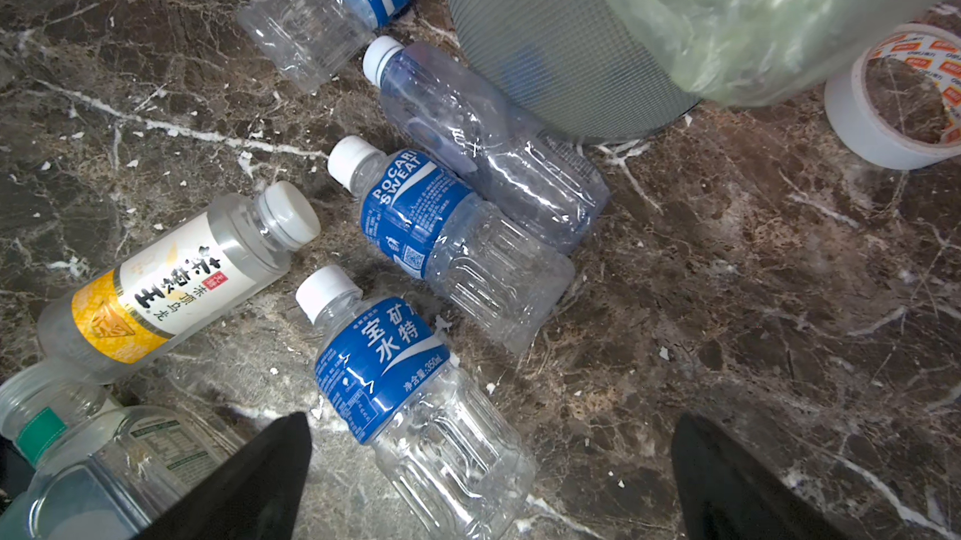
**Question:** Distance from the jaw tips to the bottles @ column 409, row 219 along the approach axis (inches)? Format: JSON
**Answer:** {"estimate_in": 4.8}

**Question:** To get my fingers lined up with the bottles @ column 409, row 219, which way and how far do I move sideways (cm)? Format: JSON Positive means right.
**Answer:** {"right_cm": -4.1}

